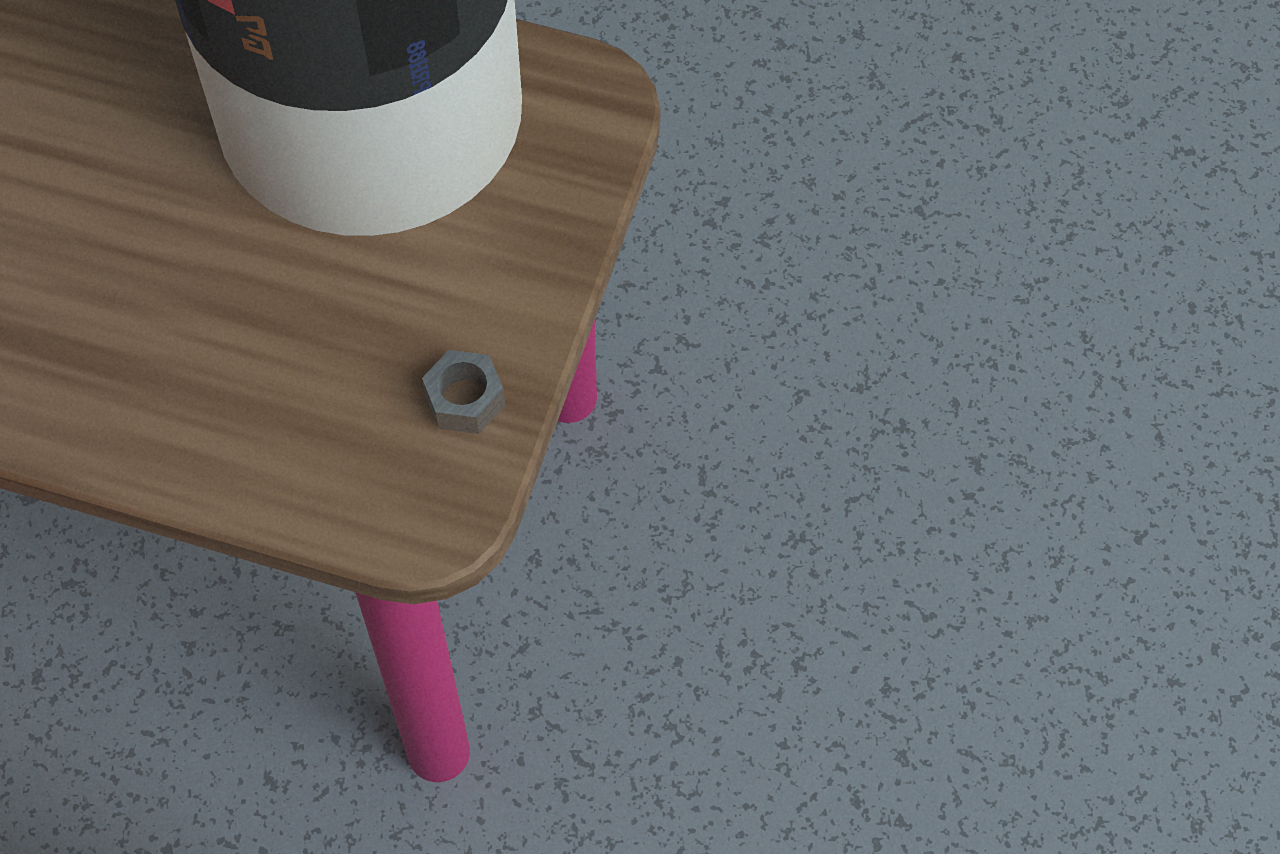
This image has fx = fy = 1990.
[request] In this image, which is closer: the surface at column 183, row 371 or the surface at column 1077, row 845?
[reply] surface at column 183, row 371
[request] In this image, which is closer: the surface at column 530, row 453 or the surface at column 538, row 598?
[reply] surface at column 530, row 453
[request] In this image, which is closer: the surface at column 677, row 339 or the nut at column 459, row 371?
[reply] nut at column 459, row 371
